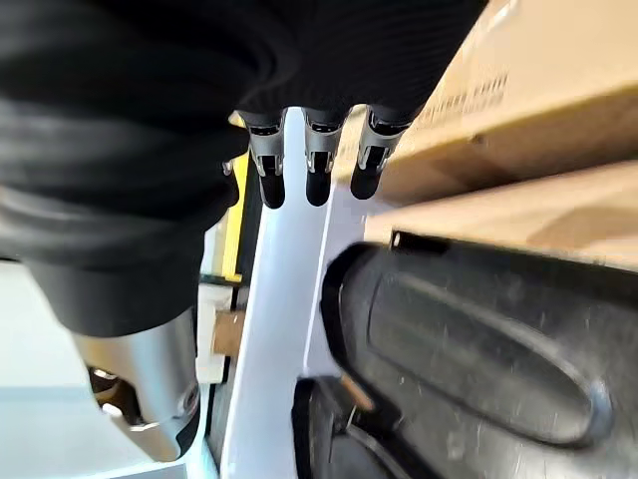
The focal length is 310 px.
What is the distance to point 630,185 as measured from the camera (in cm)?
15.9

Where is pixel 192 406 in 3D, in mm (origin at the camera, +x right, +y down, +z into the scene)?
(-29, 40, 83)

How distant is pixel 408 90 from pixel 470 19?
0.066 feet

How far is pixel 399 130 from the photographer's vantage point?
12.0cm

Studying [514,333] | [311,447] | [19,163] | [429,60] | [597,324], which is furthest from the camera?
[311,447]

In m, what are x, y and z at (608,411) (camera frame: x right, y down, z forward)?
(0.137, 0.070, 0.139)

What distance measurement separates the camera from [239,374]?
0.388 metres

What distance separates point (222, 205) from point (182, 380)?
0.144 ft

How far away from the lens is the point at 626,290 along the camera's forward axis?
14.2cm

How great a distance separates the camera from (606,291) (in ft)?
0.486

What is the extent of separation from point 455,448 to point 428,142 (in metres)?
0.210

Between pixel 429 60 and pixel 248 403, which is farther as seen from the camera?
pixel 248 403

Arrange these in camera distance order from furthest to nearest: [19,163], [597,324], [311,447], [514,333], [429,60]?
[311,447], [514,333], [597,324], [429,60], [19,163]

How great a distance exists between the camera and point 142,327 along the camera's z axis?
62 millimetres

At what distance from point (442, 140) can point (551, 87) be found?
0.224 ft

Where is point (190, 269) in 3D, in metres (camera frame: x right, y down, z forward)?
(-0.023, 0.003, 0.064)

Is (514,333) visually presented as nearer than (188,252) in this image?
No

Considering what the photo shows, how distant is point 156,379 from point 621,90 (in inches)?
8.78

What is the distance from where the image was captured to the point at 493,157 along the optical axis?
22.4 centimetres

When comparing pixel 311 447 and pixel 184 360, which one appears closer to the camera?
pixel 184 360

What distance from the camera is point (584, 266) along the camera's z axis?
0.157 meters

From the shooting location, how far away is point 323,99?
0.079 metres

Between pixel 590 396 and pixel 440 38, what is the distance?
0.174m
